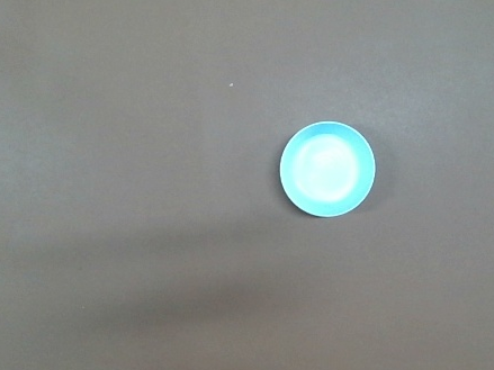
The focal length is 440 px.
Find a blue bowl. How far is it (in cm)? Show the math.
Pixel: (328, 169)
Opposite edges: (279, 169), (375, 169)
Span in the image = 375 - 279 = 96 px
Physical span ≈ 12.6 cm
Distance from the camera = focal length * physical span / span in the image = 440 * 12.6 / 96 = 57.8 cm
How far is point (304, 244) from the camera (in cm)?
61.4
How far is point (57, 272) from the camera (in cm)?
63.7
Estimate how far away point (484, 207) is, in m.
0.593
